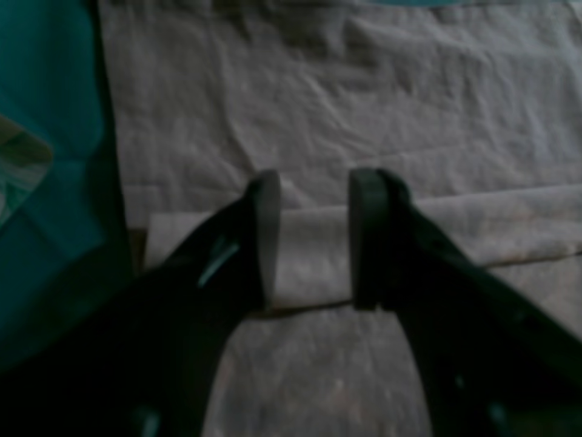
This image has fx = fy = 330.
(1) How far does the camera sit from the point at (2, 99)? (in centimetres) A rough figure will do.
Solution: 18 centimetres from the camera.
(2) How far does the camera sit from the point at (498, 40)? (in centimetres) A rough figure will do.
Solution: 24 centimetres.
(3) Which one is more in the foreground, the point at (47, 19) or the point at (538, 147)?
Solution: The point at (47, 19) is in front.
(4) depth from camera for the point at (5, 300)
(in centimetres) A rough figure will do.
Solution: Its depth is about 16 centimetres.
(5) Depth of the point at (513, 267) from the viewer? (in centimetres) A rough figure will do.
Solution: Estimated at 20 centimetres.
